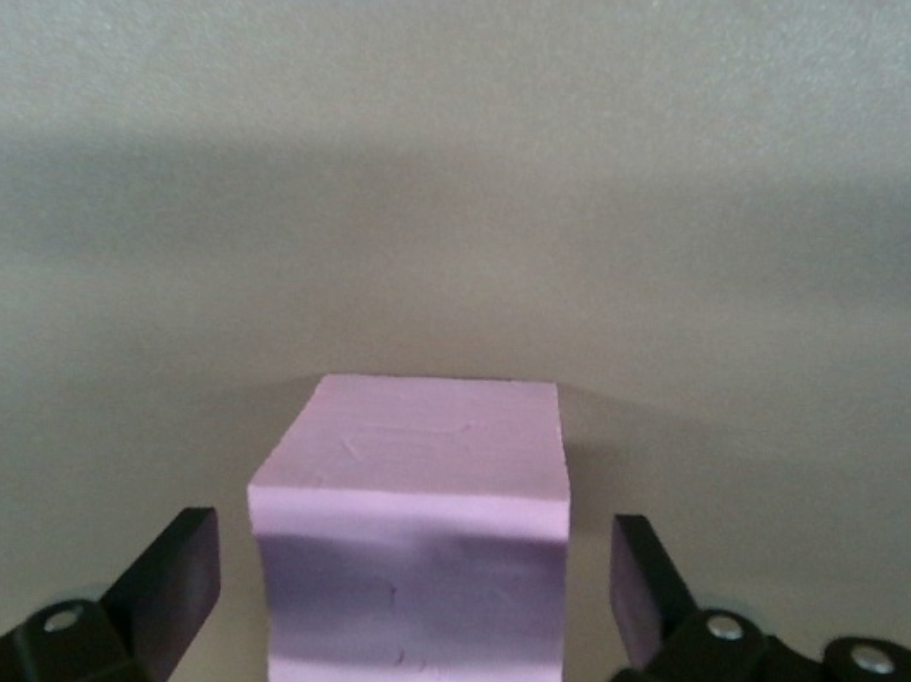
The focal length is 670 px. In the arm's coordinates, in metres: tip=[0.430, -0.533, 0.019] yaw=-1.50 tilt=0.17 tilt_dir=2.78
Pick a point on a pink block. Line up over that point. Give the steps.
Pink block: pixel (414, 546)
Where the gripper would land: (416, 547)
Offset right in the image ~ 0.005 m
Offset up in the image ~ 0.024 m
Image right, in the arm's axes = (cos(yaw), sin(yaw)) = (cos(-1.50), sin(-1.50)) = (0.071, -0.997)
Image up, in the arm's axes = (-sin(yaw), cos(yaw)) = (0.997, 0.071)
Move = offset right * image right + offset up * image up = 0.005 * (0.071, -0.997) + 0.024 * (0.997, 0.071) = (0.024, -0.003) m
New position = tip + move = (0.430, -0.533) + (0.024, -0.003) = (0.454, -0.536) m
Distance to move = sqrt(0.024**2 + (-0.003)**2) = 0.024 m
Lined up before the move (within 0.02 m)? 0.024 >= 0.02, so no
